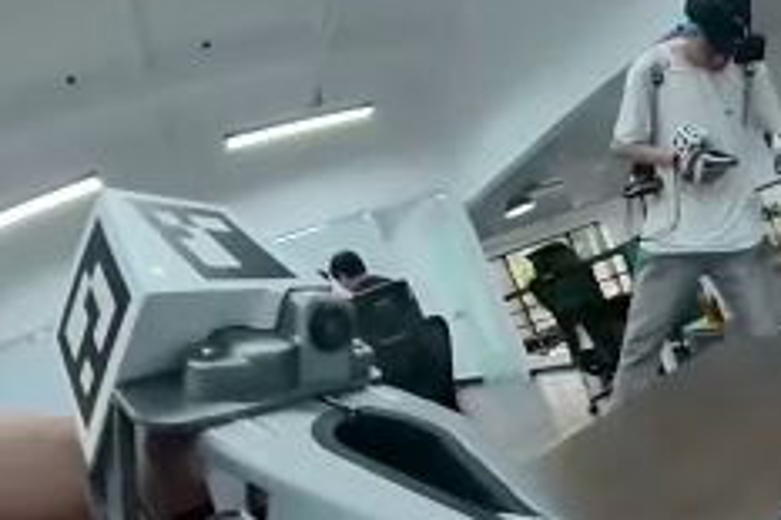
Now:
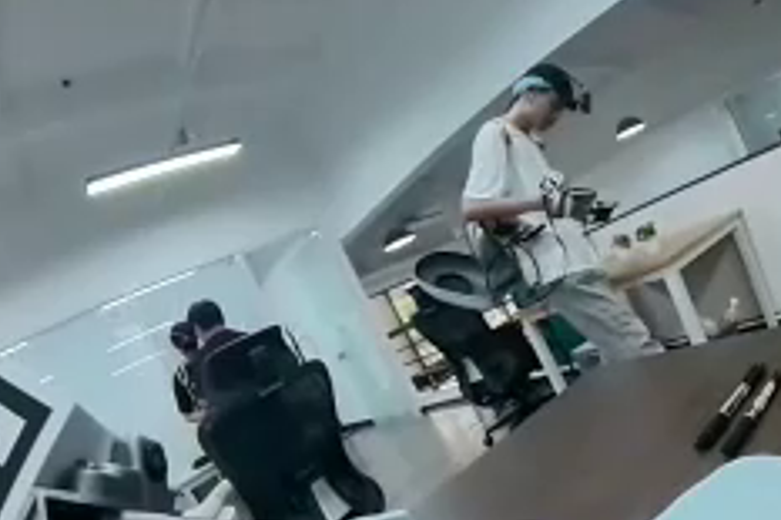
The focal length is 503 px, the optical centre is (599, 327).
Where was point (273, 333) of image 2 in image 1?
[399, 287]
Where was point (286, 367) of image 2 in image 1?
[410, 320]
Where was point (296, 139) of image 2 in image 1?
[427, 105]
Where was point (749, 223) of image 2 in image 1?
out of view
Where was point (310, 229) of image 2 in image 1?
[436, 192]
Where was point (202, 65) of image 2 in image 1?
[337, 31]
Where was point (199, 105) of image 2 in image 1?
[334, 69]
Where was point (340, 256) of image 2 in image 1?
[463, 219]
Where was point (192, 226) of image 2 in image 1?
[324, 183]
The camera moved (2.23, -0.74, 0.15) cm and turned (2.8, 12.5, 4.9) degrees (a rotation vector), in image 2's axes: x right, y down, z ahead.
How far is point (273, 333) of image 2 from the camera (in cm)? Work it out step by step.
Same point in image 1: (399, 287)
Lens distortion: too large to triangulate
Depth ≈ 148.8 cm
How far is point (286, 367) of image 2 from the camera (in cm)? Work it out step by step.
Same point in image 1: (410, 320)
Lens distortion: too large to triangulate
Depth ≈ 152.0 cm
